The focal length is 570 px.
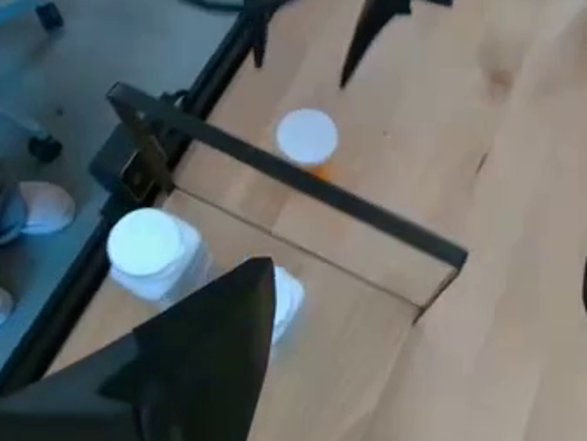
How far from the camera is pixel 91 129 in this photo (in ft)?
4.703

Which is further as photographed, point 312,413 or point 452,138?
point 452,138

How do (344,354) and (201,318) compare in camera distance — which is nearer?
(201,318)

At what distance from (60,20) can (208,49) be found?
39.0cm

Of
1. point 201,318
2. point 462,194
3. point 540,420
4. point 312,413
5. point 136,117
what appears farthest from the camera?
point 462,194

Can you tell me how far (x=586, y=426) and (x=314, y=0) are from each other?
442 mm

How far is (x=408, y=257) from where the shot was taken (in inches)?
17.76

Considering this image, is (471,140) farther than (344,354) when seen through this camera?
Yes

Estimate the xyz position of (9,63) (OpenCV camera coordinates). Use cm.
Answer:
(-69.6, -39.3, 149.7)

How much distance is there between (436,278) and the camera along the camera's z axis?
44.4 cm

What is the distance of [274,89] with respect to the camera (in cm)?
51.2

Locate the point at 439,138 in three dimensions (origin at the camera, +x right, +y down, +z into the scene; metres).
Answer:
(0.130, -0.073, 0.487)

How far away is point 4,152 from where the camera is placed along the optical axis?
1.412 metres

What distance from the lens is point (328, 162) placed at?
0.429 meters

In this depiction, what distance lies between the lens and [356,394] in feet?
1.234

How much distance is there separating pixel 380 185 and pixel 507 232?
0.114 metres

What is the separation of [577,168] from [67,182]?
1.196 metres

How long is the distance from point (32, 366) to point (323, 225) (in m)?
0.227

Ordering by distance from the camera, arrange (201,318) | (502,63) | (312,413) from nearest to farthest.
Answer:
(201,318)
(312,413)
(502,63)

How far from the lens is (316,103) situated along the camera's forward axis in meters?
0.504

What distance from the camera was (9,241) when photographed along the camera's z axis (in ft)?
4.321

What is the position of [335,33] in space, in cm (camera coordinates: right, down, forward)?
(4.1, -17.8, 53.1)

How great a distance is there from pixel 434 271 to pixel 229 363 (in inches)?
15.01
